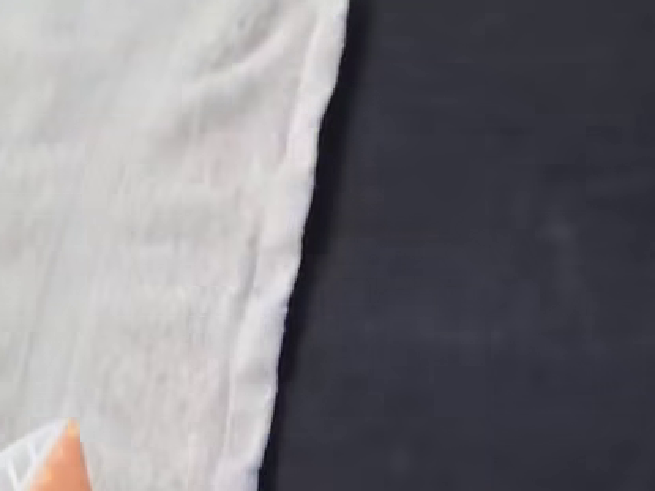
(1) What distance is pixel (218, 202) from the camera at? Use mm.
Solution: In this image, the depth of pixel (218, 202) is roughly 289 millimeters.
(2) What distance is pixel (292, 114) from the camera at? Use mm.
Solution: In this image, the depth of pixel (292, 114) is roughly 303 millimeters.
(3) What distance is pixel (254, 452) from the camera at? Use mm.
Solution: In this image, the depth of pixel (254, 452) is roughly 247 millimeters.
(4) What distance is pixel (548, 120) from the camera at? Use mm.
Solution: In this image, the depth of pixel (548, 120) is roughly 298 millimeters.
(5) What distance is pixel (198, 198) from the camera at? Use mm.
Solution: In this image, the depth of pixel (198, 198) is roughly 291 millimeters.
